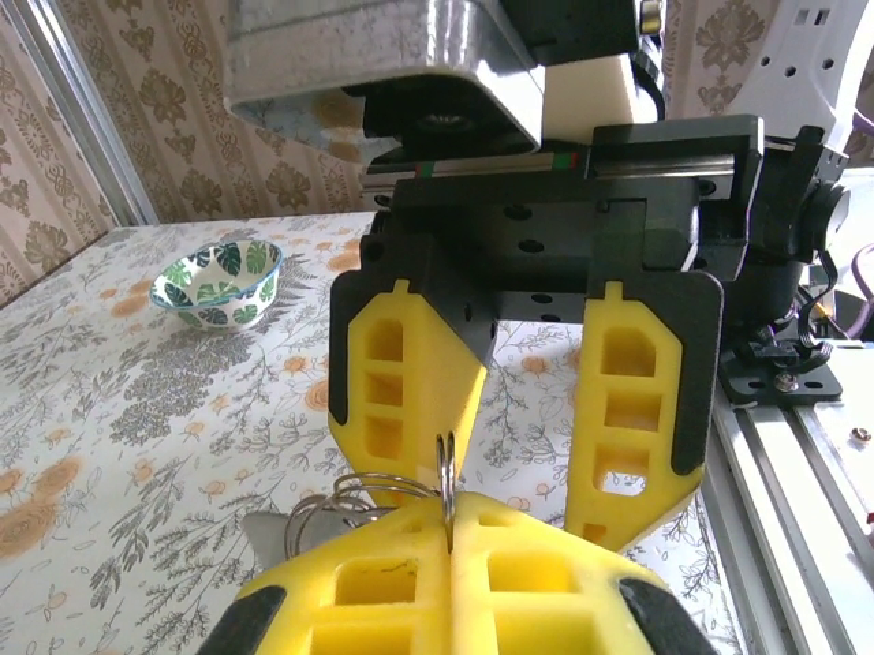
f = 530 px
The real width of the leaf-patterned bowl is roughly 12 cm.
Measured from the camera, the leaf-patterned bowl is 55 cm away.
